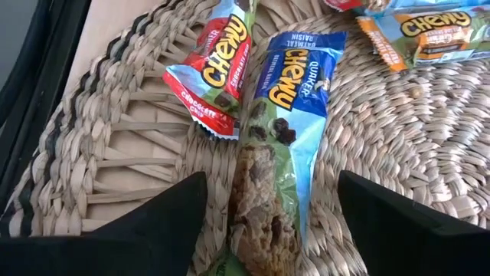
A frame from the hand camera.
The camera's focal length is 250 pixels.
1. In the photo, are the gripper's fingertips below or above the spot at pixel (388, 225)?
above
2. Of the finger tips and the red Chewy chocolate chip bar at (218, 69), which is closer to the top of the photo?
the red Chewy chocolate chip bar at (218, 69)
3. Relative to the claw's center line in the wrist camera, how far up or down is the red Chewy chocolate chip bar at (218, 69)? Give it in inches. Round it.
up by 2
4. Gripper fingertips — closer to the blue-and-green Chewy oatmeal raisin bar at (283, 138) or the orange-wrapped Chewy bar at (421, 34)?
blue-and-green Chewy oatmeal raisin bar
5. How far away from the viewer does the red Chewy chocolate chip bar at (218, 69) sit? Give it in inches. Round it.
4
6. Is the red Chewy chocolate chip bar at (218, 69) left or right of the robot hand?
left
